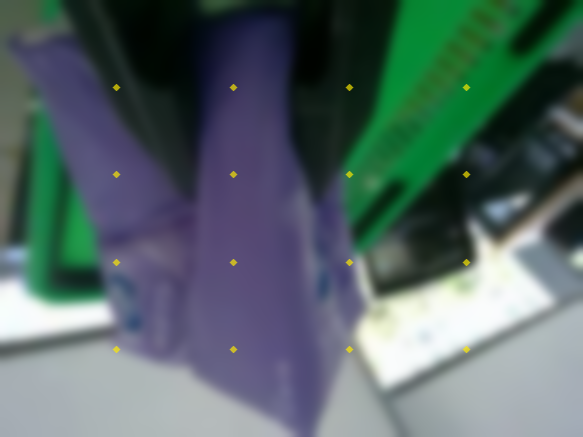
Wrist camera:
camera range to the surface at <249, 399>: 0.097 m
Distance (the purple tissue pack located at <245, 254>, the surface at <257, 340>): 0.024 m
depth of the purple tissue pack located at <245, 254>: 0.072 m
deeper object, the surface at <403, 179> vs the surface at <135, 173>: The surface at <403, 179>
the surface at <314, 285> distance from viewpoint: 0.078 m
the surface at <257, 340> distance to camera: 0.084 m
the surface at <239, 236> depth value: 0.071 m
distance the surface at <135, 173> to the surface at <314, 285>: 0.062 m
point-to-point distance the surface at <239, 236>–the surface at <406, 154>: 0.277 m
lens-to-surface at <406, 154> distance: 0.317 m
